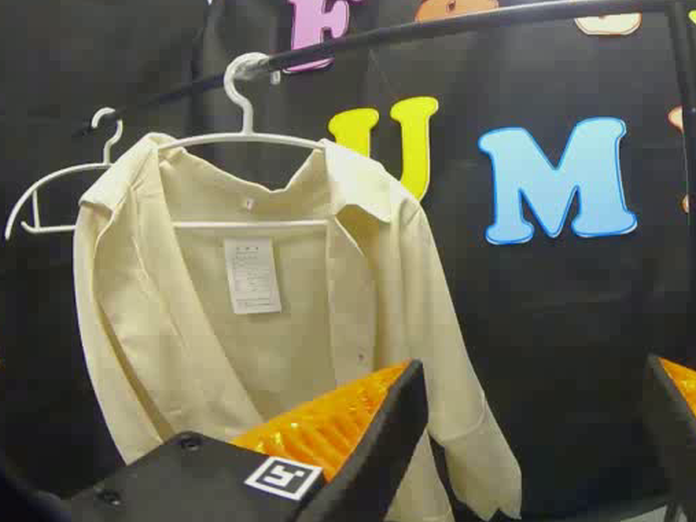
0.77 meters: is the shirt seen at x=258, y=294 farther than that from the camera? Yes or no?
No.
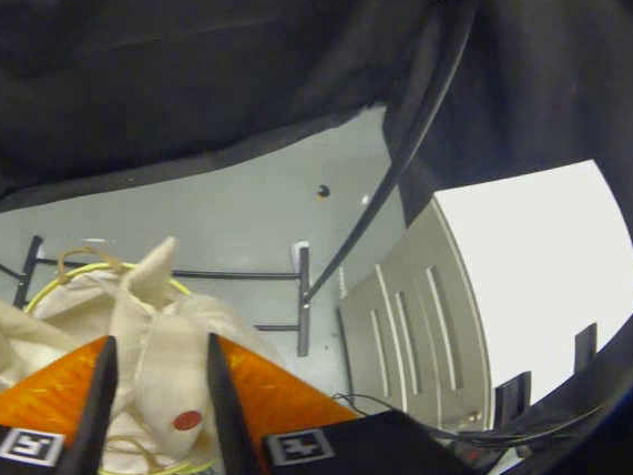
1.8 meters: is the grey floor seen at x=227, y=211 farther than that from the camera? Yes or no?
No.
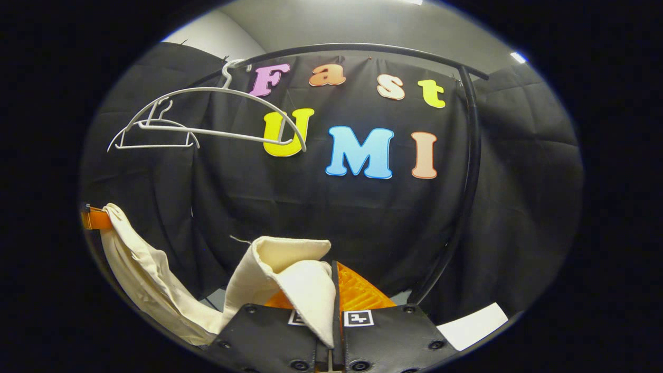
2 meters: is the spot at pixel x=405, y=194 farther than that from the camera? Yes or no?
No.
